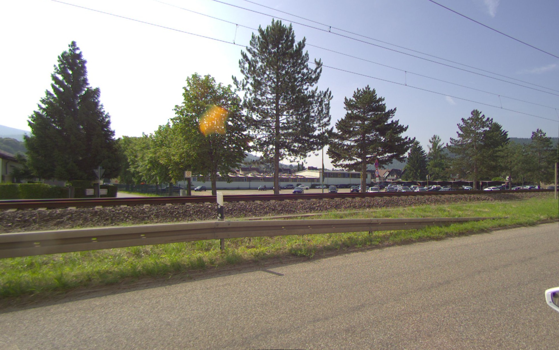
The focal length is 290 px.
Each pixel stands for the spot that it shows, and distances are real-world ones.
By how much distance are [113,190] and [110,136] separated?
489cm

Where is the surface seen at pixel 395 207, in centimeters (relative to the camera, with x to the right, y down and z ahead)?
(453, 117, 1137)

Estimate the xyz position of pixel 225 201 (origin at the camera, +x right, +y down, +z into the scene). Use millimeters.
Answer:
(-2056, 866, 10533)

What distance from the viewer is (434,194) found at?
51.1 ft

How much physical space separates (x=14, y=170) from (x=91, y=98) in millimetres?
8315

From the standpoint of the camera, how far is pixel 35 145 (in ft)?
74.6

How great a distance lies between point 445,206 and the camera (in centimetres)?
1267

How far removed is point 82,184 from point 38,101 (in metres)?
8.68

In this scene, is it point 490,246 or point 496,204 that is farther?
point 496,204

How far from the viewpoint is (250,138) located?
94.5 ft

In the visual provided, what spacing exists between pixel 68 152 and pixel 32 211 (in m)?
20.6

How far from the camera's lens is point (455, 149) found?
163 feet

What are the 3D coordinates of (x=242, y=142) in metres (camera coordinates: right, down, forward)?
(-4.21, -3.54, 30.52)

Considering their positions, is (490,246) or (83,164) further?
(83,164)

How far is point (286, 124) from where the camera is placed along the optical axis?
26130 millimetres

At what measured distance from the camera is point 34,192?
62.1ft

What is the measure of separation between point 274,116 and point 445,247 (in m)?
23.4

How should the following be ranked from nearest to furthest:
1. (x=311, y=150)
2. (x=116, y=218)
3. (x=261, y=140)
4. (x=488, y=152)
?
1. (x=116, y=218)
2. (x=261, y=140)
3. (x=311, y=150)
4. (x=488, y=152)

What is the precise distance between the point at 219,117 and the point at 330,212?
1849 centimetres

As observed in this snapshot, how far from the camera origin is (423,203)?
42.2 ft

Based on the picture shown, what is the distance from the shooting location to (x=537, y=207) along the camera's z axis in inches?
536

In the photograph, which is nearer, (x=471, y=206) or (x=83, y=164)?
(x=471, y=206)

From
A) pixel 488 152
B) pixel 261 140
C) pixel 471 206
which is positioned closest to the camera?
pixel 471 206
